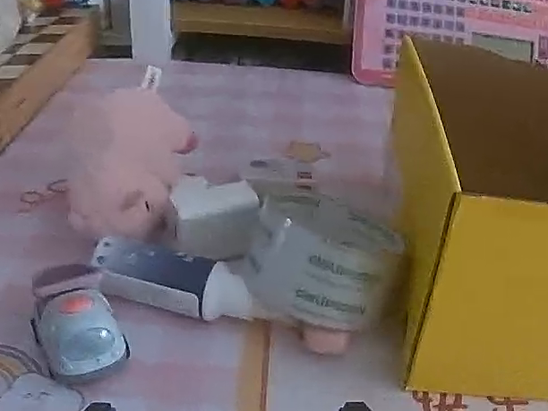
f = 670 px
Q1. With a dark bar growing down from the image's top, would the white-capped tube stay uncovered longer than the pink plush pig?
A1. yes

Q2. To tow the white-capped tube closer to the centre of the photo, which side of it should the rope be tied to, right or left?
A2. right

Q3. If you crop this photo from the bottom edge upward, is the white-capped tube the last of the two to be cut away, compared with the white block located at (212, 209)?
A3. no

Q4. If a hand at the photo's centre retreats from the pink plush pig, does it go right or left?
A4. right

Q5. If the arm must stay on the far side of the pink plush pig from the white block located at (212, 209), which side of the pink plush pig should it be on, right or left?
A5. left

